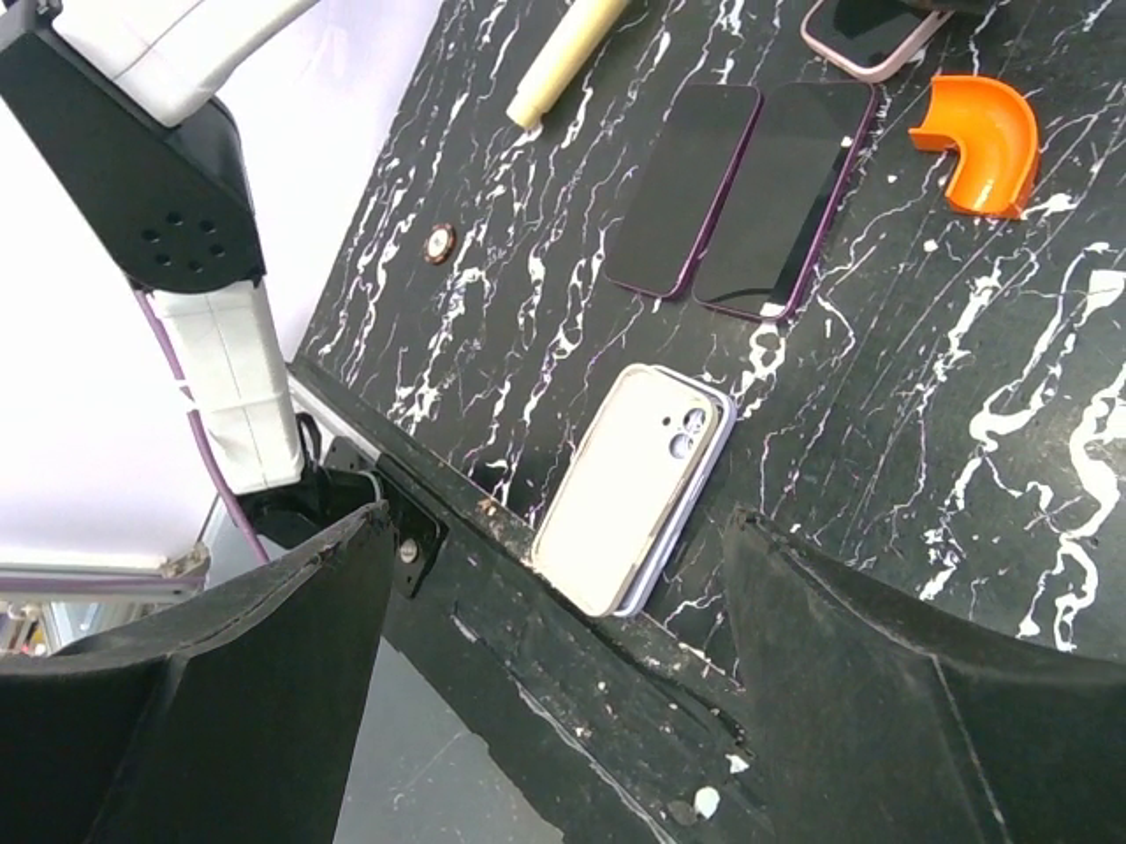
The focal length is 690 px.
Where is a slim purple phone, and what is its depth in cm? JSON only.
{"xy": [687, 180], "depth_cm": 46.9}
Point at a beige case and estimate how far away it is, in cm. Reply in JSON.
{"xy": [623, 484], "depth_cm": 43.3}
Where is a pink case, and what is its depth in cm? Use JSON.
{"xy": [870, 74], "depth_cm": 39.4}
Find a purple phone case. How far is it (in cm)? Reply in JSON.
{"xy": [870, 113], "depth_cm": 38.1}
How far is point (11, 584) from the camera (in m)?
0.70
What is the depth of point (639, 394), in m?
0.44
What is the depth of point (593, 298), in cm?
50.6
